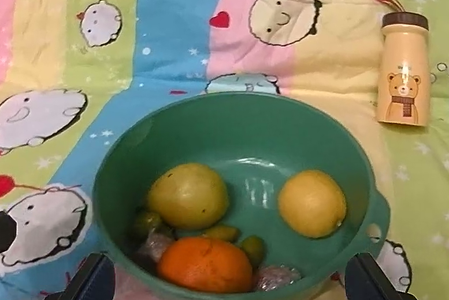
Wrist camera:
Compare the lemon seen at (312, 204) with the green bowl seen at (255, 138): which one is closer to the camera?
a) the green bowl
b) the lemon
b
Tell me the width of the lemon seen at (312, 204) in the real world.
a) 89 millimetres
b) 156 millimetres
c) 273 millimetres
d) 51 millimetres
d
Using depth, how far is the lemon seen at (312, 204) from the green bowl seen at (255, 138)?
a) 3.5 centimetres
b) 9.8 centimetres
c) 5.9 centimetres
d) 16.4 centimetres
b
